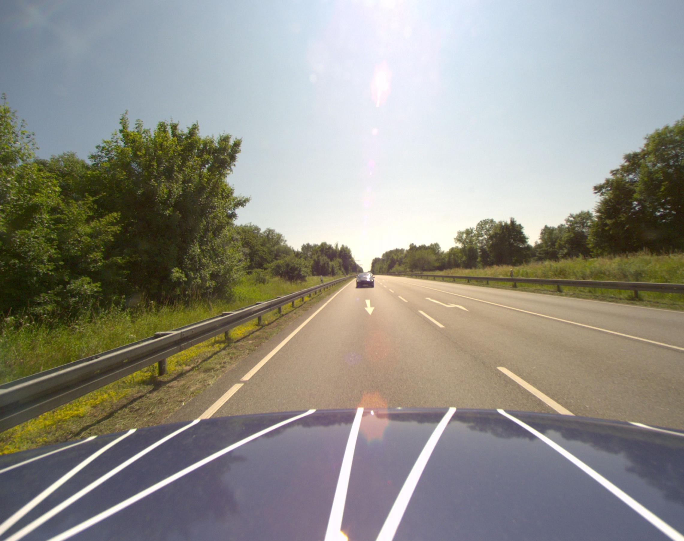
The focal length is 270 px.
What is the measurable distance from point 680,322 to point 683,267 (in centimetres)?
791

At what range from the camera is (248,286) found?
18507 mm

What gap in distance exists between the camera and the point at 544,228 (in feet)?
230

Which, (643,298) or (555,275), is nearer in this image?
(643,298)

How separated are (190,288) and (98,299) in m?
2.68

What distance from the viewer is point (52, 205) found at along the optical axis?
5858 millimetres

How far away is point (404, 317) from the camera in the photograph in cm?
936

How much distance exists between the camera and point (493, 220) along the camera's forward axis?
54448 millimetres

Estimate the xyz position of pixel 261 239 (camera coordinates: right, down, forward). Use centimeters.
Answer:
(-1833, -715, 6474)

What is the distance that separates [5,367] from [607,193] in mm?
35911

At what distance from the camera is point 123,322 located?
7.19 meters

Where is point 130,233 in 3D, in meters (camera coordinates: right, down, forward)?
(-7.30, -1.29, 10.07)

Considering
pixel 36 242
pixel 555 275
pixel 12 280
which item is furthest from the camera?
pixel 555 275

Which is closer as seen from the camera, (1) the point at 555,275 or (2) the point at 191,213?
(2) the point at 191,213

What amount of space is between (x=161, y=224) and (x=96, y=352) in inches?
192

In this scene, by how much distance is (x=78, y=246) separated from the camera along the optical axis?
7.15 meters

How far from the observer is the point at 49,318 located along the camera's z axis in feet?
19.3

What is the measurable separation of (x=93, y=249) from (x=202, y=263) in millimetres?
3743

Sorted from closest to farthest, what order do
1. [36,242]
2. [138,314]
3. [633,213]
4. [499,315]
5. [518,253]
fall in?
[36,242] < [138,314] < [499,315] < [633,213] < [518,253]

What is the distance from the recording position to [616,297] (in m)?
11.8

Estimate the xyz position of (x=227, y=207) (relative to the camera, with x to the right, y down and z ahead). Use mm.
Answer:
(-5193, -2909, 13028)

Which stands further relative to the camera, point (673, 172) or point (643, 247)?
point (643, 247)

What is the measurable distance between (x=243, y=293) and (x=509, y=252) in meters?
47.3
